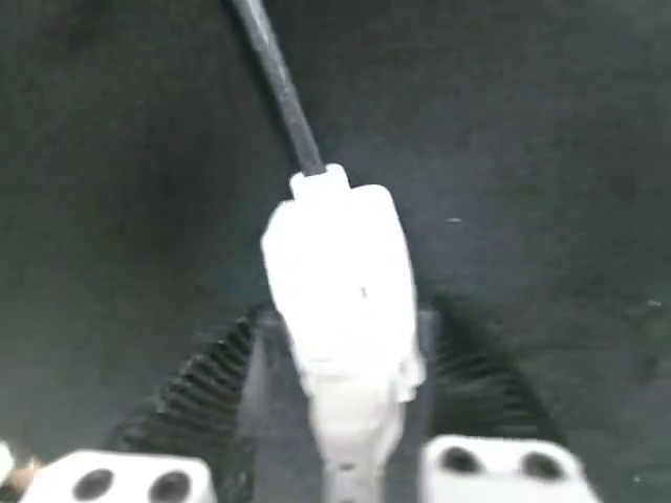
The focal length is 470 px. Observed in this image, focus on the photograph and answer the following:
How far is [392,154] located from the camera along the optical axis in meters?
0.10

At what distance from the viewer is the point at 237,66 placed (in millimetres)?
99

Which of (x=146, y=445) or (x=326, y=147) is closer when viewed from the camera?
(x=146, y=445)

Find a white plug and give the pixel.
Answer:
(342, 261)

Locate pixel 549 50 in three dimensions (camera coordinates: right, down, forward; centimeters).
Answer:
(4.2, -3.7, 9.1)

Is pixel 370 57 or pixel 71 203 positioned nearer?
pixel 370 57

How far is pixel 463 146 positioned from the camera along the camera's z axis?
0.336 ft

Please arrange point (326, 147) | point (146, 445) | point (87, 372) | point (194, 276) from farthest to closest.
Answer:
1. point (87, 372)
2. point (194, 276)
3. point (326, 147)
4. point (146, 445)

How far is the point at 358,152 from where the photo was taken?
10.5cm

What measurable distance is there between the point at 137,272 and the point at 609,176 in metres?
0.12

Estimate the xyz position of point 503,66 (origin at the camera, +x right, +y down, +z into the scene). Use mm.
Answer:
(34, -35, 93)

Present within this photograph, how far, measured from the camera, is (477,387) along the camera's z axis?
3.75 inches

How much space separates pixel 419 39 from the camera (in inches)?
3.65

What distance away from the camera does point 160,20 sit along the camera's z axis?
0.10 metres

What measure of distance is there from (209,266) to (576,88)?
9.3 centimetres

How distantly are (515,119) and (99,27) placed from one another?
8.7cm

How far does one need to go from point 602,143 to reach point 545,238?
0.94 inches

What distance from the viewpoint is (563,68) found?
0.09 metres
